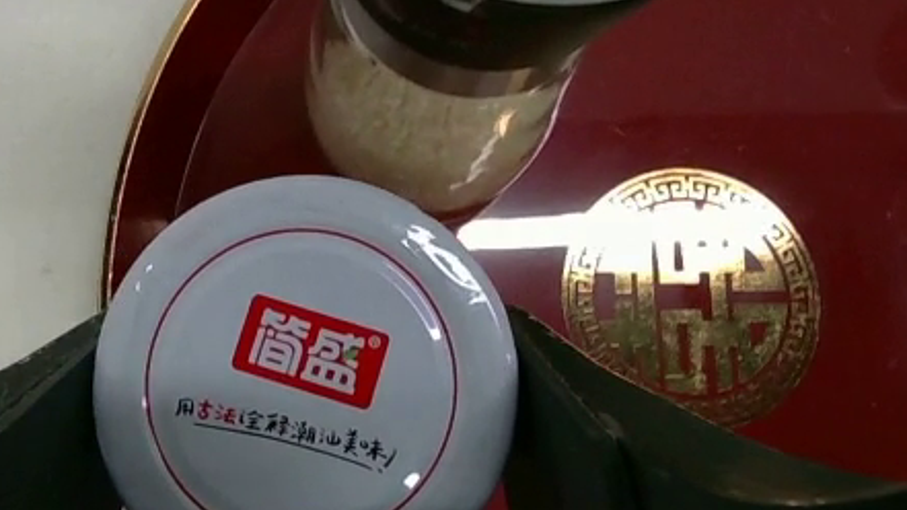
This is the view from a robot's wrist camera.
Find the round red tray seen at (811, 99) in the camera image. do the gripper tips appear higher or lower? lower
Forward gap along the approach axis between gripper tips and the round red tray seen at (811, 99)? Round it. approximately 0.09 m
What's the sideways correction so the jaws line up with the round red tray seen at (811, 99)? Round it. right by 0.14 m
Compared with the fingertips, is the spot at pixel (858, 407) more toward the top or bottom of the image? bottom
